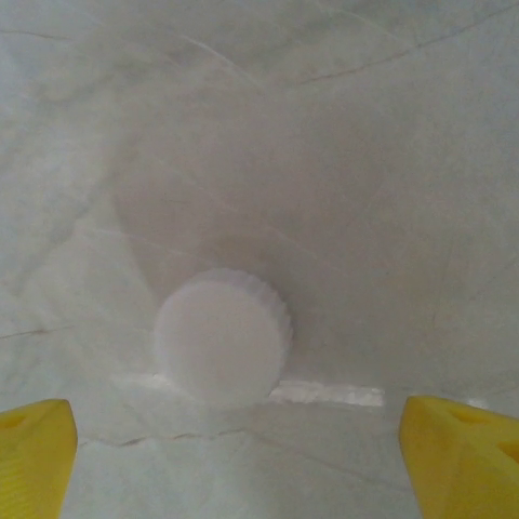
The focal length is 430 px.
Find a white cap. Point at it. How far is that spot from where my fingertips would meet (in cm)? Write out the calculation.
Where the fingertips would meet: at (235, 421), depth ≈ 9.3 cm
White cap: at (223, 329), depth ≈ 12.2 cm
Ahead = object depth - fingertip depth = 12.2 - 9.3 = 2.9 cm
Right of the fingertips ≈ -0.3 cm
Down from the fingertips ≈ -1.6 cm
Straight-line distance = √(ahead² + right² + down²) = √(2.9² + (-0.3)² + (-1.6)²) = 3.3 cm
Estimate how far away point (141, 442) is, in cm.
15.9
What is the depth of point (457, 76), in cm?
10.3
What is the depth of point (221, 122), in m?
0.121
